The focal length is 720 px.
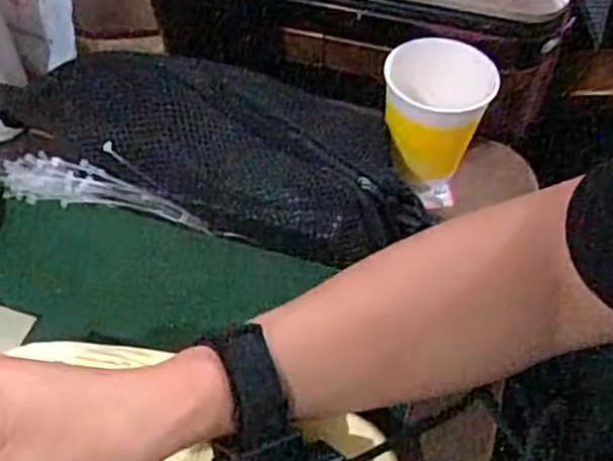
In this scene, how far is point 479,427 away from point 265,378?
14.2 cm

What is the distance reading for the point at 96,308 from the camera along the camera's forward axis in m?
0.443

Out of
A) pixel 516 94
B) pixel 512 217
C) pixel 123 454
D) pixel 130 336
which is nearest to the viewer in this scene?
pixel 123 454

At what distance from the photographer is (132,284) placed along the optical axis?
443mm

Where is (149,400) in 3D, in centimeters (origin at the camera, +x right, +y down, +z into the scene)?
(-6.7, 7.3, 30.6)

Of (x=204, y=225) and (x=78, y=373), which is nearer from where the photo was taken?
(x=78, y=373)

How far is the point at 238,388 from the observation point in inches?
12.94

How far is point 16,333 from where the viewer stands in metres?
0.443

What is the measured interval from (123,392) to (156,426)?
2.0 cm

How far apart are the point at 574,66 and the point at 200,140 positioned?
1.176 feet

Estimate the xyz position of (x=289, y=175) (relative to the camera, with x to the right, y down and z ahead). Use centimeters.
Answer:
(-1.1, -3.4, 44.0)

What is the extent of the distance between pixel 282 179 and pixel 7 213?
185 mm

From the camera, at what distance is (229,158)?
0.440 m

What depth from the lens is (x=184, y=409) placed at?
310 millimetres

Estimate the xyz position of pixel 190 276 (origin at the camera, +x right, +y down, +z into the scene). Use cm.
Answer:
(-7.1, 2.8, 43.9)

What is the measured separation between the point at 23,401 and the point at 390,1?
0.345 meters

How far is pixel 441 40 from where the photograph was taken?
0.485 m

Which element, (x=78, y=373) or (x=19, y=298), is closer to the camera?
(x=78, y=373)

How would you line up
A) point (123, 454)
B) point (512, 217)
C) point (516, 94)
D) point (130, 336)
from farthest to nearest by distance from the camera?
1. point (516, 94)
2. point (130, 336)
3. point (512, 217)
4. point (123, 454)

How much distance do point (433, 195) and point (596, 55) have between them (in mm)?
230

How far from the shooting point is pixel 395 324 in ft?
1.197

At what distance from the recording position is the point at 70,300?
445mm

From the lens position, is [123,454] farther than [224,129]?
No
